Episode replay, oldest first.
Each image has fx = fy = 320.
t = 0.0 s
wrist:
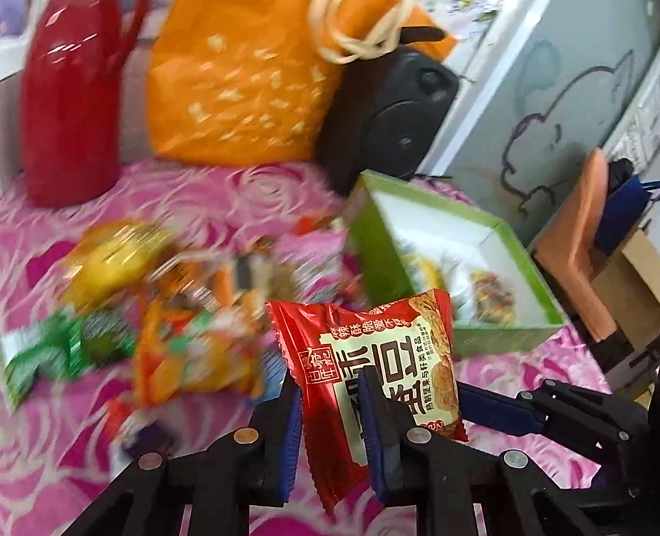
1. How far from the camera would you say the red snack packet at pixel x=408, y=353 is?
Approximately 0.13 m.
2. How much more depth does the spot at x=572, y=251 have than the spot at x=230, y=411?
Approximately 0.62 m.
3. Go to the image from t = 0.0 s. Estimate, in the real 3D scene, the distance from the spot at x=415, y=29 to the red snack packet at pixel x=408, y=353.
Approximately 0.42 m.
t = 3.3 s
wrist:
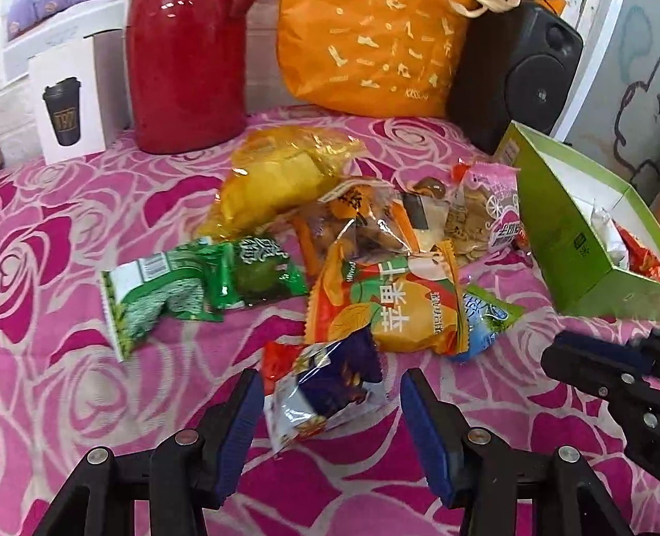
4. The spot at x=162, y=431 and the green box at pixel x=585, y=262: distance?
Approximately 0.30 m.
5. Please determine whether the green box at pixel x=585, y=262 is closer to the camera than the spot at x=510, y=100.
Yep.
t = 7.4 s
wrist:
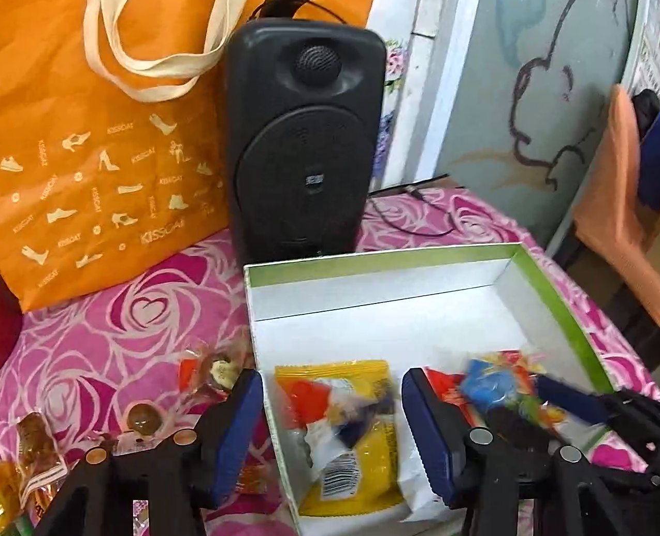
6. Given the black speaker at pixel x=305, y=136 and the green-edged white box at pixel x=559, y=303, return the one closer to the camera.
The black speaker.
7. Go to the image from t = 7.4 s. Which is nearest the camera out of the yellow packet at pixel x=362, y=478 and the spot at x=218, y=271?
The yellow packet at pixel x=362, y=478.
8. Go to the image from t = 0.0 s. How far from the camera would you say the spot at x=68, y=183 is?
Approximately 0.25 m.
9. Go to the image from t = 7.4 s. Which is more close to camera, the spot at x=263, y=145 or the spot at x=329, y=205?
The spot at x=263, y=145.
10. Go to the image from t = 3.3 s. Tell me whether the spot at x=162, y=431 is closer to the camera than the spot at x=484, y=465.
Nope.
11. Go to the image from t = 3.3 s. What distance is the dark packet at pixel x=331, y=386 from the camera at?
Approximately 0.13 m.
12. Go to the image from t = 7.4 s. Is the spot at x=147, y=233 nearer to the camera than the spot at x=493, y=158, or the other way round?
The spot at x=147, y=233.
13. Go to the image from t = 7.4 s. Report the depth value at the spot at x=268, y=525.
Approximately 0.16 m.
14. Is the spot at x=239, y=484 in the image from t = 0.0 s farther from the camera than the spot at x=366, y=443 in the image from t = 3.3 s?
Nope.
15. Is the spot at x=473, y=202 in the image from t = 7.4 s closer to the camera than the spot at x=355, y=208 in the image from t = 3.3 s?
Nope.
